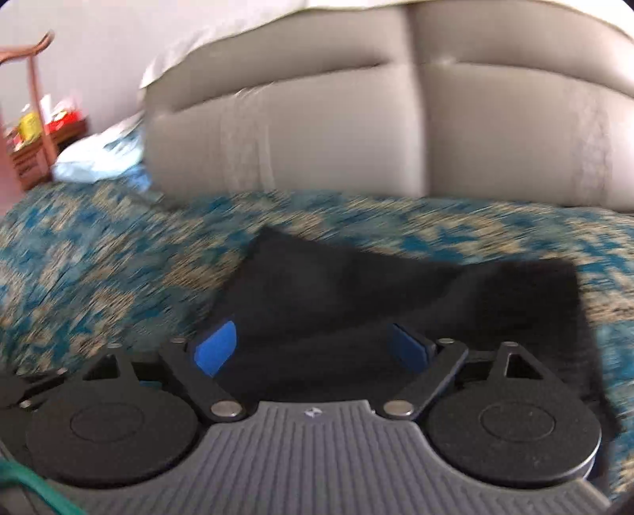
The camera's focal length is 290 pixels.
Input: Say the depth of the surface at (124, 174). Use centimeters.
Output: Somewhere near 61.9 cm.
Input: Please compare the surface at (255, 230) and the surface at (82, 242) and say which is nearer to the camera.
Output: Pretty sure it's the surface at (255, 230).
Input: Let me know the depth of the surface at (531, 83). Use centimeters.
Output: It's 34.7 cm away.
